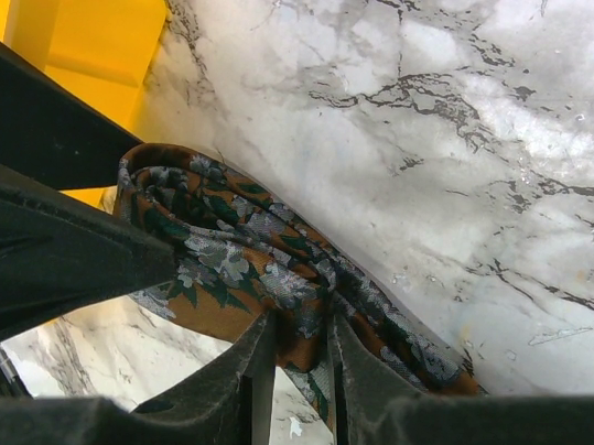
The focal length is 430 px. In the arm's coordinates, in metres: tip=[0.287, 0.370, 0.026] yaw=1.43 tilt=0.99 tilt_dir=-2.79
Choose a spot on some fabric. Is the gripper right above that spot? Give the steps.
Fabric: pixel (251, 259)
Spot straight below the gripper: (306, 324)
Error right in the image: about -0.005 m
Error up in the image: about 0.022 m
Image right, in the arm's axes = (cos(yaw), sin(yaw)) = (cos(1.43), sin(1.43)) = (0.140, 0.990)
Image up, in the arm's axes = (-sin(yaw), cos(yaw)) = (-0.990, 0.140)
Move = error right * image right + error up * image up = -0.005 * (0.140, 0.990) + 0.022 * (-0.990, 0.140) = (-0.022, -0.002) m
Goal = tip + move = (0.287, 0.370) + (-0.022, -0.002) = (0.265, 0.368) m
Length of the move = sqrt((-0.022)^2 + (-0.002)^2) = 0.022 m
Lined up (within 0.02 m)? 0.022 >= 0.02, so no
